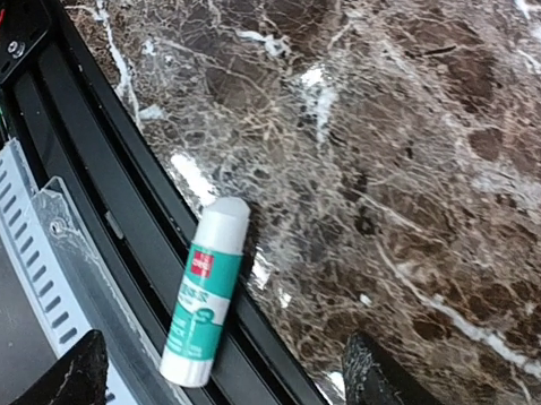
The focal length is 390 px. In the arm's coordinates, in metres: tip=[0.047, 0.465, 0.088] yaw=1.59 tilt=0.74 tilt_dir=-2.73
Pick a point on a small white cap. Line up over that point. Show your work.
Small white cap: pixel (225, 218)
Where the gripper would land: (283, 306)
Gap right in the picture: about -0.020 m
Gap up in the picture: about 0.040 m
Picture right, in the arm's axes = (cos(yaw), sin(yaw)) = (cos(1.59), sin(1.59)) = (-0.019, 1.000)
Picture up, in the arm's axes = (-sin(yaw), cos(yaw)) = (-1.000, -0.019)
Move = gap right * picture right + gap up * picture up = -0.020 * (-0.019, 1.000) + 0.040 * (-1.000, -0.019) = (-0.040, -0.021) m
Target = tip + move = (0.047, 0.465) + (-0.040, -0.021) = (0.007, 0.444) m
Distance to move = sqrt((-0.040)^2 + (-0.021)^2) = 0.045 m
Already lined up (within 0.02 m)? 0.045 >= 0.02, so no
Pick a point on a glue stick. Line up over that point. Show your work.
Glue stick: pixel (215, 252)
Where the gripper would land: (283, 306)
Gap right in the picture: about -0.024 m
Gap up in the picture: about 0.025 m
Picture right, in the arm's axes = (cos(yaw), sin(yaw)) = (cos(1.59), sin(1.59)) = (-0.019, 1.000)
Picture up, in the arm's axes = (-sin(yaw), cos(yaw)) = (-1.000, -0.019)
Move = gap right * picture right + gap up * picture up = -0.024 * (-0.019, 1.000) + 0.025 * (-1.000, -0.019) = (-0.025, -0.024) m
Target = tip + move = (0.047, 0.465) + (-0.025, -0.024) = (0.022, 0.441) m
Distance to move = sqrt((-0.025)^2 + (-0.024)^2) = 0.035 m
Already lined up (within 0.02 m)? 0.035 >= 0.02, so no
